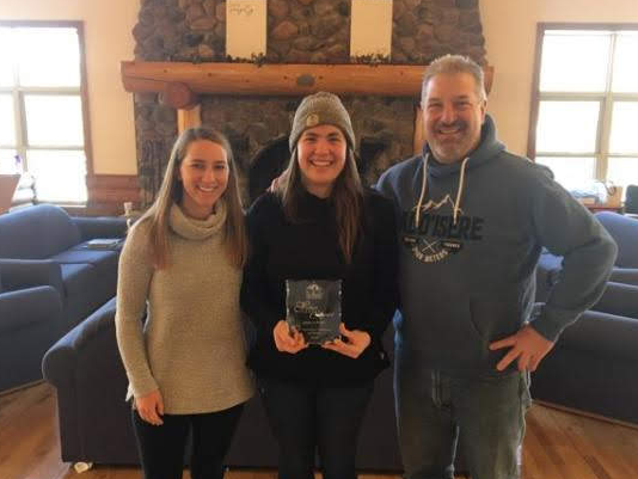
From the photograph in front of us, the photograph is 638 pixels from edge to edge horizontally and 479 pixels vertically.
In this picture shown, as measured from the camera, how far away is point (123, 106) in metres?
5.24

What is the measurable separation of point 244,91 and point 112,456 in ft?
11.1

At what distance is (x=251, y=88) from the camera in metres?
4.63

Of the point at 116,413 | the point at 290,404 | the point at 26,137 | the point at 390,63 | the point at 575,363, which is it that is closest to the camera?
the point at 290,404

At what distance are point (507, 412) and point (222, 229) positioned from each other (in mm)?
832

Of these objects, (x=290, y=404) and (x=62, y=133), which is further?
(x=62, y=133)

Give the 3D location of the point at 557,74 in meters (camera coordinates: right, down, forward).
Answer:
(2.33, -1.61, 5.26)

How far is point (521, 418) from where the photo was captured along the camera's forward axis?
52.1 inches

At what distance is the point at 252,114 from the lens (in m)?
4.94

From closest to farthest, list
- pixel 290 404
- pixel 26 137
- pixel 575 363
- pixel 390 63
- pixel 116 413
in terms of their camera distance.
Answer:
pixel 290 404, pixel 116 413, pixel 575 363, pixel 390 63, pixel 26 137

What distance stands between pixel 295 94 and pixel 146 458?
387 centimetres

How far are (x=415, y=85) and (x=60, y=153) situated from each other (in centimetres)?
365

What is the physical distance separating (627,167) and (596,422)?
374 cm

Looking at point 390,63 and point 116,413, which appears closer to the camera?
point 116,413

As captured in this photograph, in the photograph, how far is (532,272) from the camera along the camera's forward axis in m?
1.32

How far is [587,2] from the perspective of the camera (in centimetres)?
500

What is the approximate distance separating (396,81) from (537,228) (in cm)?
353

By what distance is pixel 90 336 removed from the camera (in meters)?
1.95

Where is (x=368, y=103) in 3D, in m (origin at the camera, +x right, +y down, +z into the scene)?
(0.45, -1.24, 4.87)

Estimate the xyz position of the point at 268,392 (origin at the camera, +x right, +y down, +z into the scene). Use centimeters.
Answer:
(-13, 39, 134)

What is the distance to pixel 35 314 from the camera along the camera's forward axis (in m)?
2.73

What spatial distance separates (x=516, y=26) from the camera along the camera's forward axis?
5027 millimetres

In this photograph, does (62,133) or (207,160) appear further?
(62,133)
